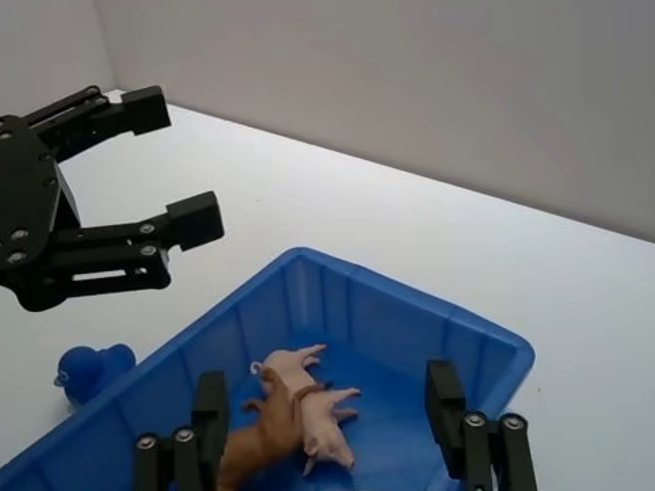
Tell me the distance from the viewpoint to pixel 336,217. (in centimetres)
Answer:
54.4 cm.
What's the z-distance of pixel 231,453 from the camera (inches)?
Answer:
11.7 in.
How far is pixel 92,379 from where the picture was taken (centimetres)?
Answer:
35.1 cm.
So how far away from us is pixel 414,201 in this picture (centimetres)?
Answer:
56.0 cm.
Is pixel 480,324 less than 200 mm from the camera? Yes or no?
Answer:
No.
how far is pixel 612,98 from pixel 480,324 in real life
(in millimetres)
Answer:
267 mm.
